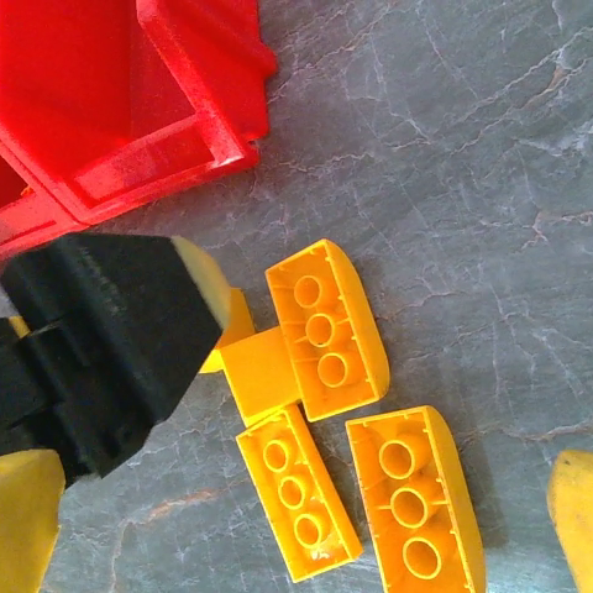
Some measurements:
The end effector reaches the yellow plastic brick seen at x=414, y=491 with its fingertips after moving 0.036 metres right, 0.058 metres down and 0.047 metres forward.
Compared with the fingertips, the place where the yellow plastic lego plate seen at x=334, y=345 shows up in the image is higher.
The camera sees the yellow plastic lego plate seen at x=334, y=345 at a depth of 0.185 metres.
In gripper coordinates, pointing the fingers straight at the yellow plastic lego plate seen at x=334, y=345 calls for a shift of 0.011 metres right and 0.026 metres down.
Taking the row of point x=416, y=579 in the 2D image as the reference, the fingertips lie above it.
